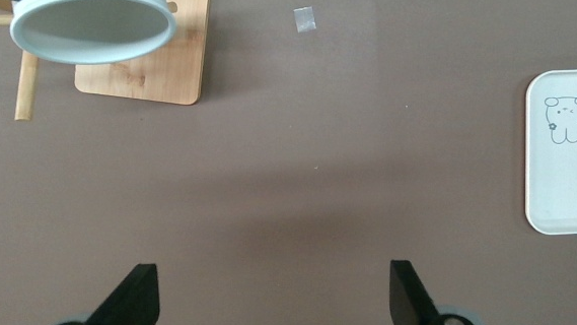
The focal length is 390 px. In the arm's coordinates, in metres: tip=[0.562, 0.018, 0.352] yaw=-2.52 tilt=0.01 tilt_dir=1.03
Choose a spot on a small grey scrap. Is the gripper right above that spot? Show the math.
Small grey scrap: pixel (304, 19)
Going straight down, the gripper lands at: (295, 145)
Offset right in the image ≈ 0.015 m
Offset up in the image ≈ 0.162 m
Image right, in the arm's axes = (cos(yaw), sin(yaw)) = (cos(-2.52), sin(-2.52)) = (-0.813, -0.582)
Image up, in the arm's axes = (-sin(yaw), cos(yaw)) = (0.582, -0.813)
Move = offset right × image right + offset up × image up = 0.015 × (-0.813, -0.582) + 0.162 × (0.582, -0.813) = (0.082, -0.140) m
New position = tip + move = (0.562, 0.018) + (0.082, -0.140) = (0.644, -0.122) m
Distance to move = √(0.082² + (-0.140)²) = 0.162 m
Lined up (within 0.02 m)? 0.162 ≥ 0.02, so no
